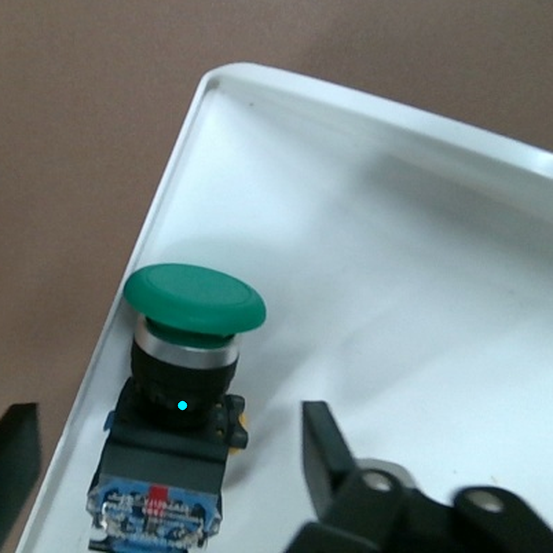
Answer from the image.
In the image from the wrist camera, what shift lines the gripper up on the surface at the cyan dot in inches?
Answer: About 0.2 inches right and 0.7 inches up.
